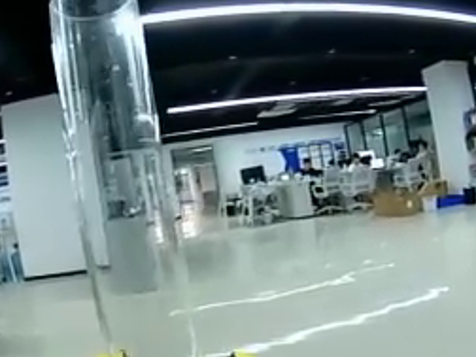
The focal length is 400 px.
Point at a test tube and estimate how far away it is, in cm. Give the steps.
Pixel: (112, 129)
Opposite edges: (88, 262), (183, 245)
Size in pixels = √((183 - 88)² + (262 - 245)²) = 97 px
True size ≈ 2.4 cm
Depth = focal length × true size / size in pixels = 400 × 2.4 / 97 = 9.9 cm
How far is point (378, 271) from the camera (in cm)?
306.0
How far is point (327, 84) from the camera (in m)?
5.10
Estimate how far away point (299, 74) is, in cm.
507.7
